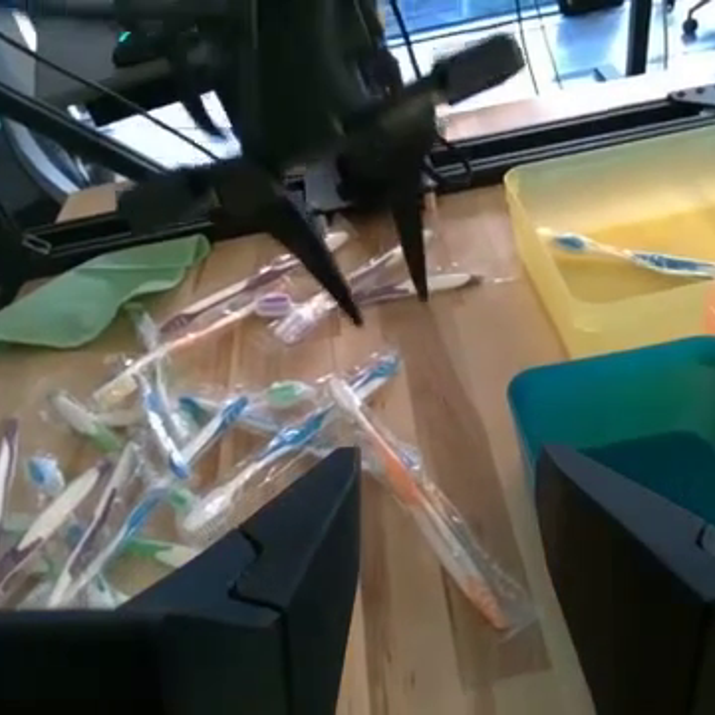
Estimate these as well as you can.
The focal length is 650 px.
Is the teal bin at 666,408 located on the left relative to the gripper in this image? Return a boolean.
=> false
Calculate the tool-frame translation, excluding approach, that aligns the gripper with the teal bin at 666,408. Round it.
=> right 14 centimeters, down 10 centimeters
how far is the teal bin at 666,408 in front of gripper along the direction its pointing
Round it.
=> 24 centimeters
